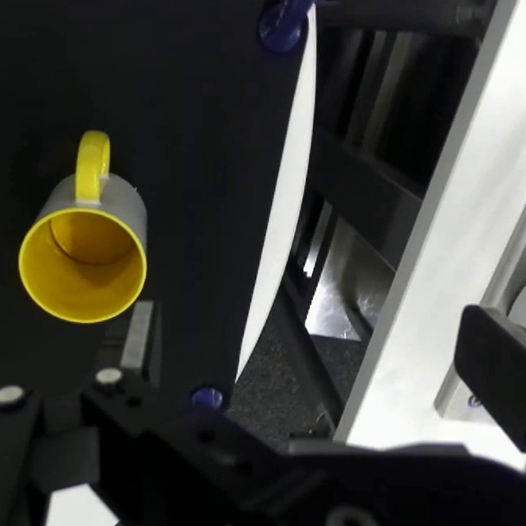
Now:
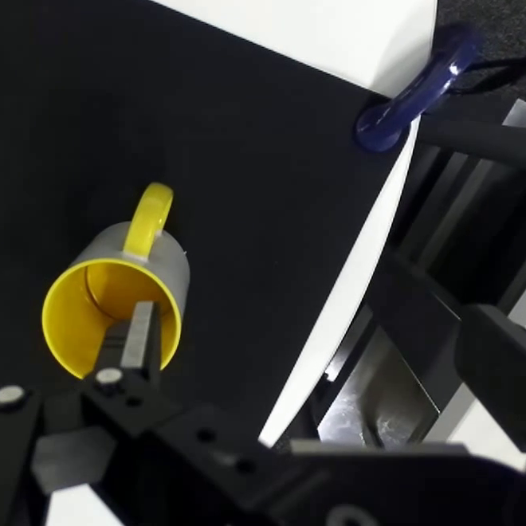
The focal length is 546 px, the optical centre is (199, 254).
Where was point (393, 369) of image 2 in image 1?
[361, 251]
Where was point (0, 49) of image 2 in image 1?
out of view
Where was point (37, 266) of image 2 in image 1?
[4, 234]
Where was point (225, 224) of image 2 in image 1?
[164, 152]
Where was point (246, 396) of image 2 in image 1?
[223, 302]
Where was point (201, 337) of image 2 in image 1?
[169, 260]
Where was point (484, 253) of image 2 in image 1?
[421, 122]
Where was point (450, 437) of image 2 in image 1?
[405, 290]
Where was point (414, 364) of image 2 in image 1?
[372, 239]
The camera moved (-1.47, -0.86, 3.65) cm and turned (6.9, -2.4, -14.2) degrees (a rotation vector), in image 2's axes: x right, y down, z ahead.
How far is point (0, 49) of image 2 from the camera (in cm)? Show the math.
In image 1: out of view, so can't triangulate
Estimated depth ≈ 37.0 cm
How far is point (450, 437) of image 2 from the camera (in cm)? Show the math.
In image 1: (405, 290)
Lens distortion: small
Corrected for the turn = (405, 290) rotated by (-6.9, 2.4, 14.2) degrees = (412, 412)
Disparity in x = 412 − 450 = -38 px
Pixels from centre = 412 − 199 = 213 px
Depth = (focal length × move right − pixels from centre × move ahead) / disparity = (546 × (-1.47) − 213 × 3.65) / (-38) = (-802.62 − 777.45) / (-38) = -1580.07 / (-38) = 41.6 cm
